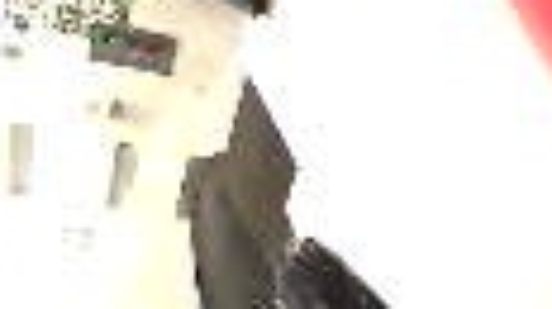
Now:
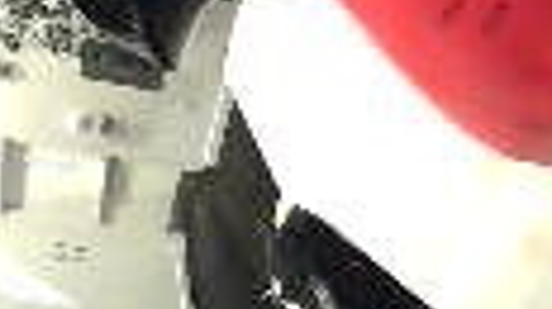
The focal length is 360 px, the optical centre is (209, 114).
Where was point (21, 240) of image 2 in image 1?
[27, 223]
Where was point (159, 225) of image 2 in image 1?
[167, 210]
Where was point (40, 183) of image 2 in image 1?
[47, 166]
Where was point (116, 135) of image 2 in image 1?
[124, 119]
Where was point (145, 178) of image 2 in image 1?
[153, 162]
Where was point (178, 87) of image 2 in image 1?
[186, 74]
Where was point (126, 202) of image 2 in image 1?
[134, 186]
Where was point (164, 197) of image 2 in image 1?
[172, 182]
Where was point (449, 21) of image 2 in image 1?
out of view
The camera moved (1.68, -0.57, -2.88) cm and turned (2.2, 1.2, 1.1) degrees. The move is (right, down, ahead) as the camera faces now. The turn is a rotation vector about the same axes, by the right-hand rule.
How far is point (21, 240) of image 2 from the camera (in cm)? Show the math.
Same point in image 1: (27, 223)
Lens distortion: too large to triangulate
Depth ≈ 333.1 cm
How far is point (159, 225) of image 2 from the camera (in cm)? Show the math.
Same point in image 1: (167, 210)
Lens distortion: small
With the camera's turn undone = (167, 210) rotated by (-2.2, -1.2, -1.1) degrees = (161, 226)
Parallax in x = 161 − 159 = 2 px, too small to triangulate
Depth ≈ 374.2 cm
